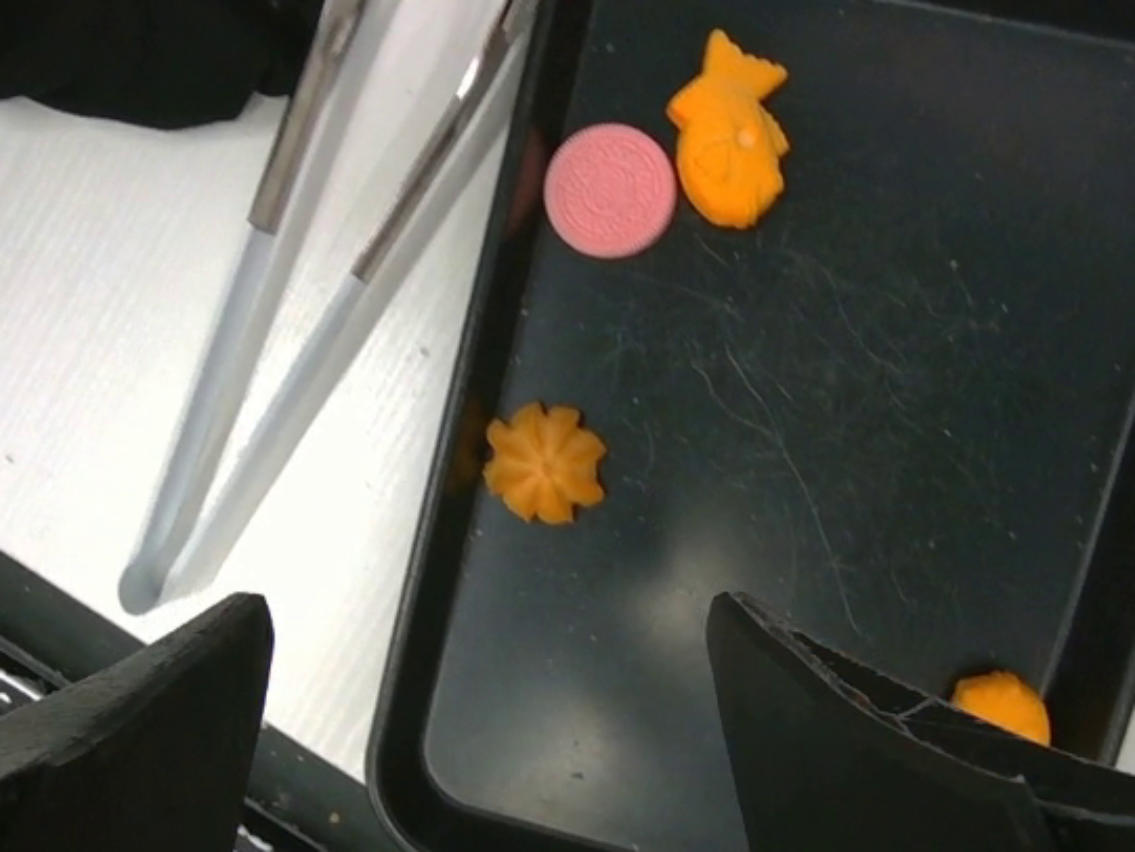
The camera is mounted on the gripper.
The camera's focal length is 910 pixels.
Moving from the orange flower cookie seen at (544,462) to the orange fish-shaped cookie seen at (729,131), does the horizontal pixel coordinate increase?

yes

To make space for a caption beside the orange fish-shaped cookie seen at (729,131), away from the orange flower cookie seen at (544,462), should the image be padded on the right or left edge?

right

